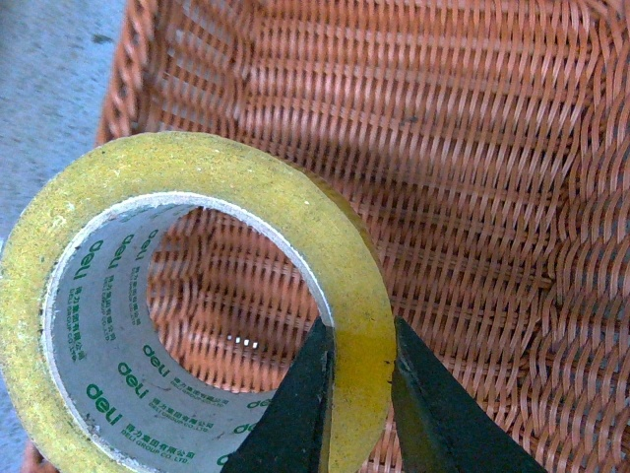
<question>The basket weave at x=472, y=148 or the tape wall at x=359, y=366, farther from camera?</question>
<answer>basket weave</answer>
<question>Point x=18, y=240 or point x=558, y=43, farther from camera?</question>
<answer>point x=558, y=43</answer>
<question>Point x=447, y=410 or point x=403, y=36, farther from camera?</question>
<answer>point x=403, y=36</answer>
<question>Point x=389, y=147 or point x=126, y=91, farther from camera?</question>
<answer>point x=389, y=147</answer>
<question>How far does point x=571, y=193 lie from the point of view of this shot in centimetres? Digits only.</question>
<answer>17.6</answer>
<question>I want to know how far the basket weave at x=472, y=148 is from the tape wall at x=359, y=366. Answer in centimetres. Digits only.</question>
<answer>13.9</answer>
<question>Estimate, in the real 3D scene, the distance from point x=126, y=91 to point x=18, y=240. Answer in centimetres. Digits only.</question>
<answer>9.2</answer>
